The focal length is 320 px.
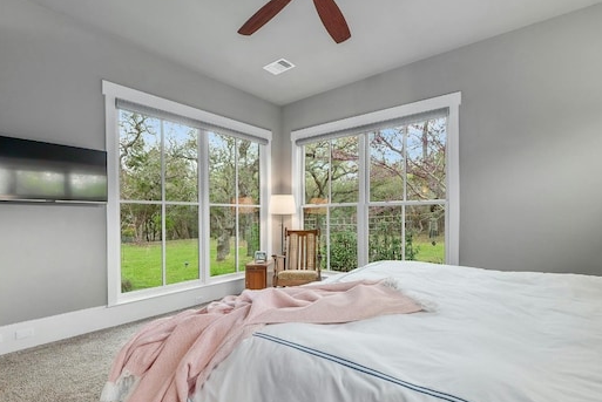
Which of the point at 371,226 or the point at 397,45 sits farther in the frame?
the point at 371,226

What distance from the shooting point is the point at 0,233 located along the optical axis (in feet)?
8.20

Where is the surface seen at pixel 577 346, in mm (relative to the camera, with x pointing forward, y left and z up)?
(988, -858, -454)

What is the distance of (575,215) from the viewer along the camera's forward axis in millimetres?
2915

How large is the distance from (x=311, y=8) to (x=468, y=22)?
1.51 meters

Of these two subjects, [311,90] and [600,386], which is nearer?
[600,386]

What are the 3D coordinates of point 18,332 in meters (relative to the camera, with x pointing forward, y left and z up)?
(2.51, 2.38, -1.11)

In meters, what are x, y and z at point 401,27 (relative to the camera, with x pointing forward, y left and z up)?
(3.17, -0.96, 1.66)

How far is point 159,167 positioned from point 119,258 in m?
1.13

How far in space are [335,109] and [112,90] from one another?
2.76 m

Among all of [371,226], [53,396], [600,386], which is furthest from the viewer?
[371,226]

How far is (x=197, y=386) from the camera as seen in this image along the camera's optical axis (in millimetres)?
983

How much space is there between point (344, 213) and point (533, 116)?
2320mm

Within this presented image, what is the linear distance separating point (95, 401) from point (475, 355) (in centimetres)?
214

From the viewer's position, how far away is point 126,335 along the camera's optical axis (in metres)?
2.85

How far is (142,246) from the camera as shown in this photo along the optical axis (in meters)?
3.47

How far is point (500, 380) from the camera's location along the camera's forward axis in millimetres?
717

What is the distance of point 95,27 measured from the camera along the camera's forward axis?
3119mm

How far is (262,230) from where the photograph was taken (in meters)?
4.85

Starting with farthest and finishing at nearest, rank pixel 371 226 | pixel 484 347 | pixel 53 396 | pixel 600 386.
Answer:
1. pixel 371 226
2. pixel 53 396
3. pixel 484 347
4. pixel 600 386

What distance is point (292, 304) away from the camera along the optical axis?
1.31 m

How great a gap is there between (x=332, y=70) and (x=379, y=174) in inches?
56.3
